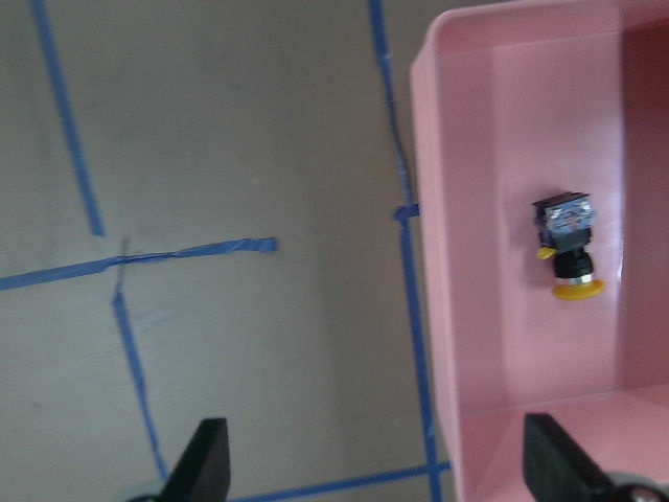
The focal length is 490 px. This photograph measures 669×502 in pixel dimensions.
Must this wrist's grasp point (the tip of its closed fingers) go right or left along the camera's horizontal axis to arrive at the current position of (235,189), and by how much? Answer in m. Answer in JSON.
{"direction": "left", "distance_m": 0.089}

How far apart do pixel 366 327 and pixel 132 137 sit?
0.773 feet

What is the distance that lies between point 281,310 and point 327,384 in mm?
78

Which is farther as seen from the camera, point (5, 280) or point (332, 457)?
point (332, 457)

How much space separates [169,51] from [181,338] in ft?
0.73

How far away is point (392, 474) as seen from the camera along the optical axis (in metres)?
0.44

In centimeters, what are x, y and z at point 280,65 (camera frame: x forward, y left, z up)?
(35.4, 4.0, 13.7)

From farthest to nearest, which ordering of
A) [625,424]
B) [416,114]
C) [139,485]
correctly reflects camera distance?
[139,485] > [625,424] > [416,114]

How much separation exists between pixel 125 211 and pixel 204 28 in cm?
14.8

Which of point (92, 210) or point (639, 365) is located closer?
point (92, 210)

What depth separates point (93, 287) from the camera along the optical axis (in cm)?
38.8

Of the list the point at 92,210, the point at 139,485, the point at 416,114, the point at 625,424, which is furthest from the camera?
the point at 139,485

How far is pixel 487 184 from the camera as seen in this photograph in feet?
1.25

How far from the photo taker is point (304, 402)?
1.375 feet

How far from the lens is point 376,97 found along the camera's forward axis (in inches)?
14.24

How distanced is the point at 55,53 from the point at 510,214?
361 mm

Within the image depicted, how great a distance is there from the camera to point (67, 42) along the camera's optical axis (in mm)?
345

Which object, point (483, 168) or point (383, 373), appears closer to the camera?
point (483, 168)

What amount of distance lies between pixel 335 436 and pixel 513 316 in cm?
18.6

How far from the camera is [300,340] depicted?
1.330 feet

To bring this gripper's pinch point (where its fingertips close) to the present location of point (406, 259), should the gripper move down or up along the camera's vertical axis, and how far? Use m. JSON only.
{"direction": "up", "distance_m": 0.052}

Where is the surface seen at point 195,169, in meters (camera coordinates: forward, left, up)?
(0.370, 0.107, 0.063)

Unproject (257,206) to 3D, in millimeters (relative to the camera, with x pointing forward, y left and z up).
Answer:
(378, 61, 36)

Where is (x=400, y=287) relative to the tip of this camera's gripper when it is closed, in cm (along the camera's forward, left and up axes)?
(23.7, -4.1, 3.0)

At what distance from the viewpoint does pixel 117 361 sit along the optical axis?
1.325 feet

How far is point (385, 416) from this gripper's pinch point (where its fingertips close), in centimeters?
28.0

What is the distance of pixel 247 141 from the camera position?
0.37 meters
